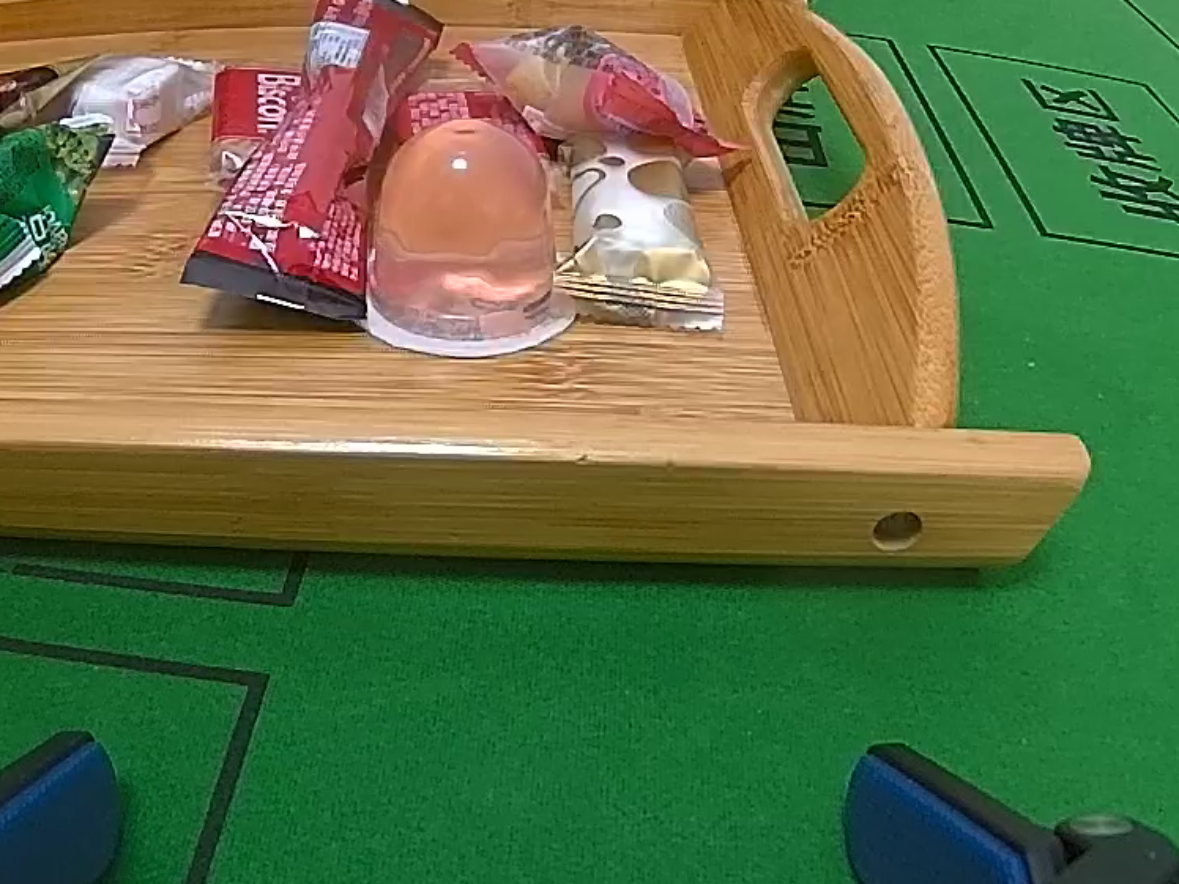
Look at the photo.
[request] Would pulling the long red wrapper at (312,177) to the left bring it closer to the centre of the photo?
[reply] No.
[request] If every pixel's x were replaced by width minus x, which side would the long red wrapper at (312,177) land on, right or left?
[reply] Right.
